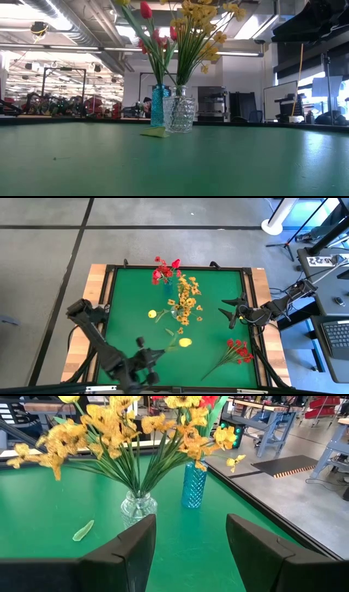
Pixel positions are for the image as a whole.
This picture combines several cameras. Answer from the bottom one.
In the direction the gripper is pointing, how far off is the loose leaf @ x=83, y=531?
0.239 metres.
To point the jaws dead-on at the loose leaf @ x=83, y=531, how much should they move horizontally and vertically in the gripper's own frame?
0.210 metres left, 0.163 metres down.
